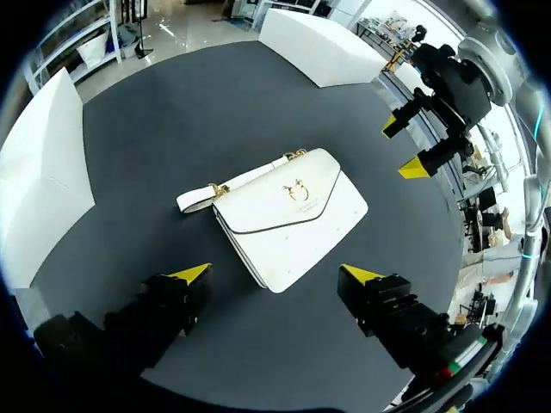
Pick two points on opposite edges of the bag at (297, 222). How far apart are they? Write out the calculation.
True size ≈ 13.5 cm
Edges: (263, 174), (322, 257)
Apparent size = √((322 − 263)² + (257 − 174)²) = 102 px
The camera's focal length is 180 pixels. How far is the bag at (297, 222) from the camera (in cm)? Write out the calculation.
Distance = focal length × true size / apparent size = 180 × 13.5 / 102 = 23.8 cm
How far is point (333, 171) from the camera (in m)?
0.274
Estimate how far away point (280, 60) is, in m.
0.435
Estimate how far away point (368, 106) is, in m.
0.498
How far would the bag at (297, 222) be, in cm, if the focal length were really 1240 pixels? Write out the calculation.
Distance = focal length × true size / apparent size = 1240 × 13.5 / 102 = 164.1 cm
